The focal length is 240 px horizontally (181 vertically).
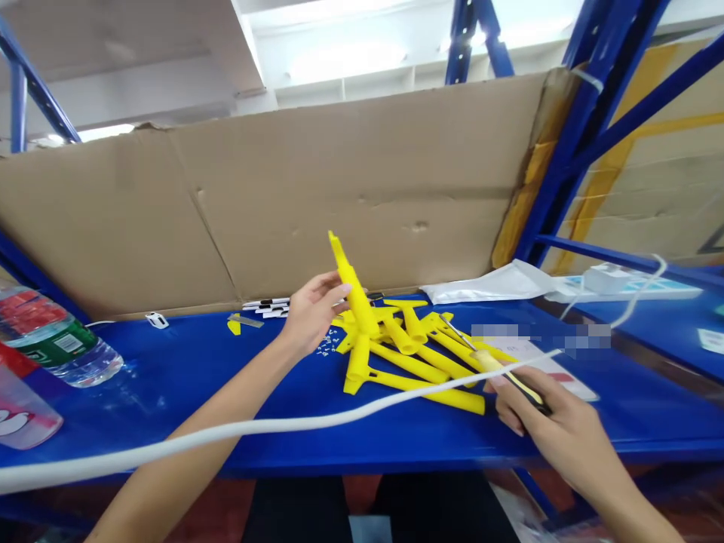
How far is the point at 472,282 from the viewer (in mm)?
675

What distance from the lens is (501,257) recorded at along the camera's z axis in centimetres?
66.8

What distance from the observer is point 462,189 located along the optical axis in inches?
20.54

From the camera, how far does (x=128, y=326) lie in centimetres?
53.8

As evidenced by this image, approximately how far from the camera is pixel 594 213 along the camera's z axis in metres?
0.636

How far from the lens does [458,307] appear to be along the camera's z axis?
631mm

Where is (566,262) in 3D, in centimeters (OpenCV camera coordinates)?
(47.0, -2.7, 72.4)

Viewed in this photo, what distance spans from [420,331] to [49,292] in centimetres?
84.5

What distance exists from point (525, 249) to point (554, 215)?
3.90 inches

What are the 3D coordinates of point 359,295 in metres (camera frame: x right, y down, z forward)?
(-0.008, 0.044, 0.344)

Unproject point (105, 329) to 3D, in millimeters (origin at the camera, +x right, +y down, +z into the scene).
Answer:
(-744, 228, 527)

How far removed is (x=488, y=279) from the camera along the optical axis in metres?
0.676

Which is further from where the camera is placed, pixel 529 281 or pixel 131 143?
pixel 529 281

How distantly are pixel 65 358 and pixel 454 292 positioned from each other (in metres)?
0.815

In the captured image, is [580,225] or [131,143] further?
[580,225]

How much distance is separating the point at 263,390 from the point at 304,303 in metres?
0.152

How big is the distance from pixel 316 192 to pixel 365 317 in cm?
31.2

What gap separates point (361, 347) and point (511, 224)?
1.550ft

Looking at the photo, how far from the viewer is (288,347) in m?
0.288

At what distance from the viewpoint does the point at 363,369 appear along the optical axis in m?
0.398
